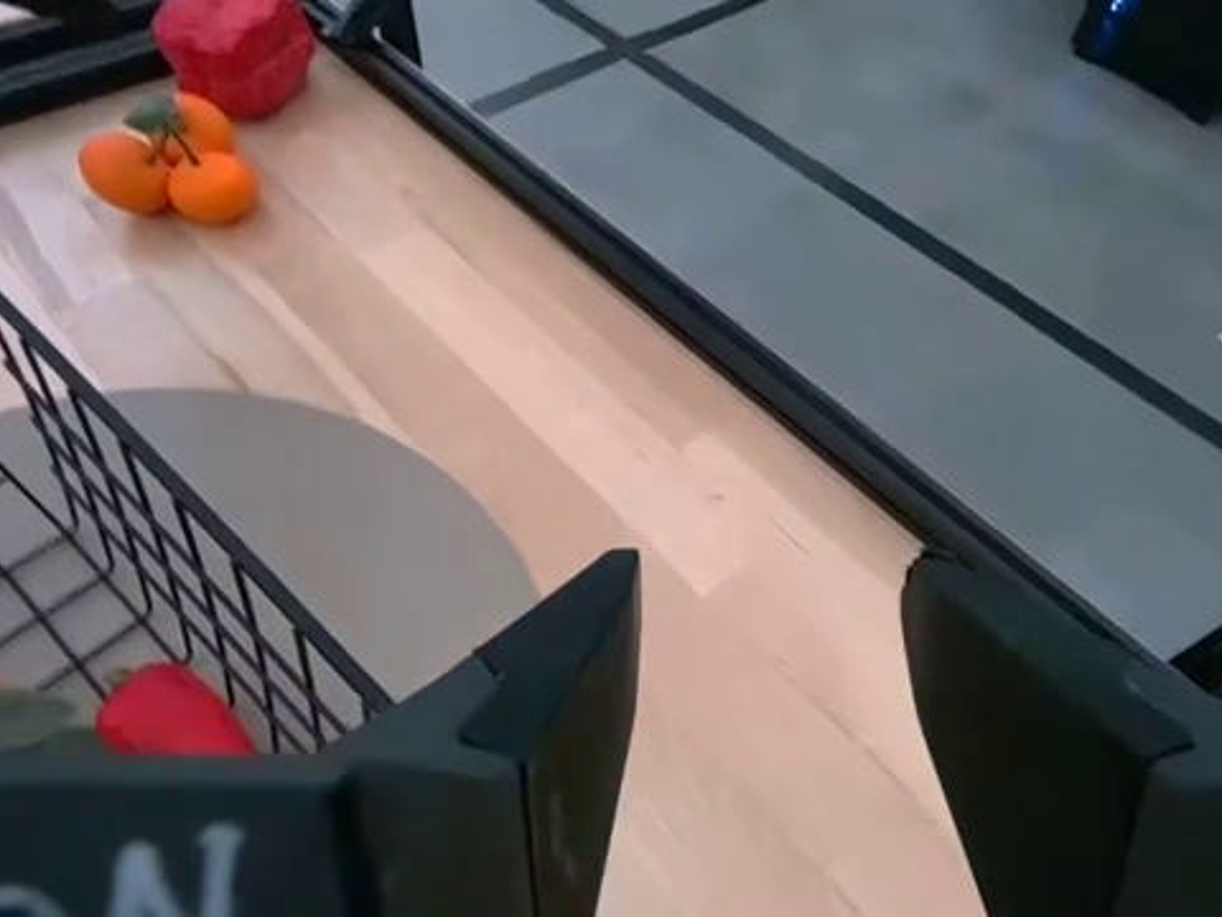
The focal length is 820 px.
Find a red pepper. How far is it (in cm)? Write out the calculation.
Pixel: (164, 714)
Edges: (103, 706), (231, 711)
Span in the image = √((231 - 103)² + (711 - 706)²) = 128 px
Physical span ≈ 4.4 cm
Depth = focal length · physical span / span in the image = 820 · 4.4 / 128 = 28.2 cm
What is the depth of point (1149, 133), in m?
2.05
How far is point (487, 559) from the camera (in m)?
0.37
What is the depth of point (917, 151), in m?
1.89
